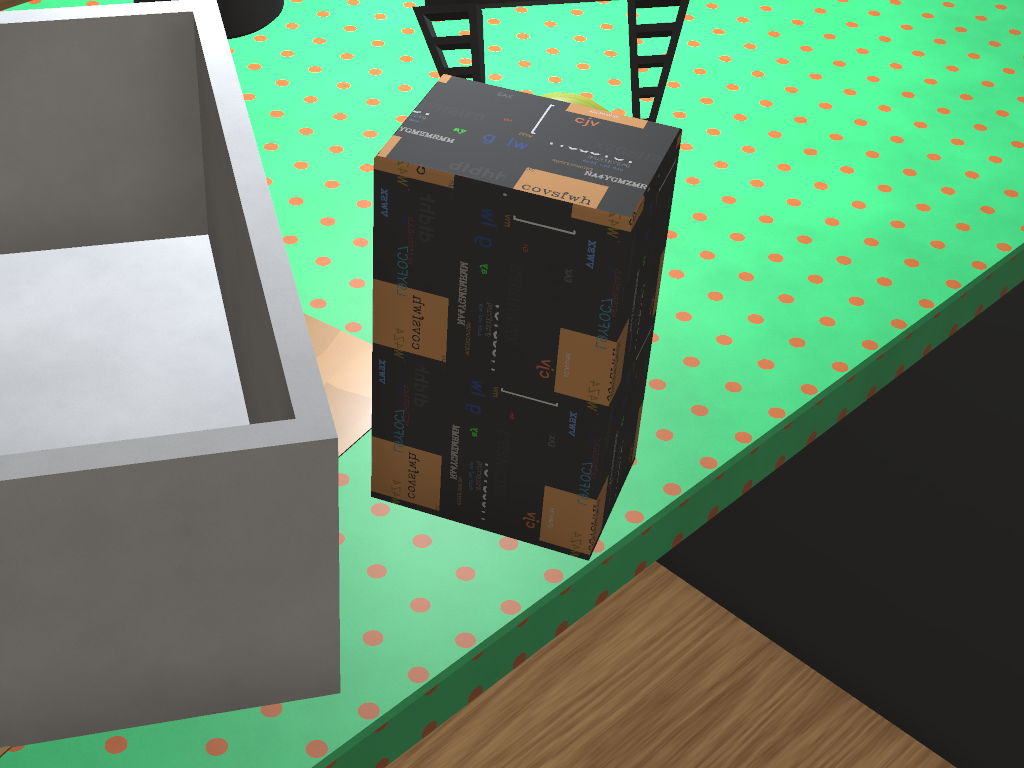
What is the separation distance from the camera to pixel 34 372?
2.310ft

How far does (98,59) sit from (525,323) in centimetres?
26.1

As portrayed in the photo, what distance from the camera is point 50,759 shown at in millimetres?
553

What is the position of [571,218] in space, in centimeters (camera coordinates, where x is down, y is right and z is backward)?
(-5.5, 2.0, -54.7)

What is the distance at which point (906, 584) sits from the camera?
5.441ft

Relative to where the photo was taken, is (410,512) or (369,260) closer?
(410,512)

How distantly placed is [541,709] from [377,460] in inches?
45.31

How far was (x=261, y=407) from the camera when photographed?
0.624 m

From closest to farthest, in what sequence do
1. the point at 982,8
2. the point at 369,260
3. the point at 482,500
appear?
the point at 482,500
the point at 369,260
the point at 982,8

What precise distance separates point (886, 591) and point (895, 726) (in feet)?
0.574

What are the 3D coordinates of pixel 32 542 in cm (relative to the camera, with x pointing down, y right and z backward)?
(4.8, -14.6, -50.1)

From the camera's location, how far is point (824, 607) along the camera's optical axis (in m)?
1.760

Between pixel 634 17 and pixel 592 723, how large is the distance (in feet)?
3.843

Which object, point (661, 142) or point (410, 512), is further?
point (410, 512)

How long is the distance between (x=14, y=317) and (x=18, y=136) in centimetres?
8.0

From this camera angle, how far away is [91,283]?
755mm

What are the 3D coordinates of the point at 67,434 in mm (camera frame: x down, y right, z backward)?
(21, -182, -675)

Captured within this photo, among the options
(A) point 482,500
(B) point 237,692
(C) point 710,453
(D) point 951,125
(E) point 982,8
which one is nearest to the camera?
(B) point 237,692

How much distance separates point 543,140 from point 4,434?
0.857 feet

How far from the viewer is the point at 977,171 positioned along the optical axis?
0.885m

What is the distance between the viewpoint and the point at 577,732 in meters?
1.729

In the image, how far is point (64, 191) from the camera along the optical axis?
2.482ft

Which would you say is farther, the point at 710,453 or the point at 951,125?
the point at 951,125
